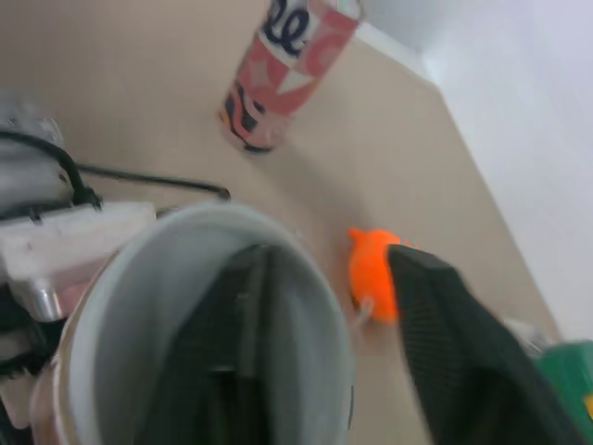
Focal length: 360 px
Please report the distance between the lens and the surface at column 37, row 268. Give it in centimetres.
10.5 cm
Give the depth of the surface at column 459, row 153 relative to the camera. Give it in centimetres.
67.2 cm
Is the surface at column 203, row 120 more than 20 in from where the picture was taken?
no
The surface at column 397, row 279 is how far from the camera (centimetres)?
10.2 cm
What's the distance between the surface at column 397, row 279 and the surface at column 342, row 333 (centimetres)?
2.4 cm
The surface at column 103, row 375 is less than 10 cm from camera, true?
yes
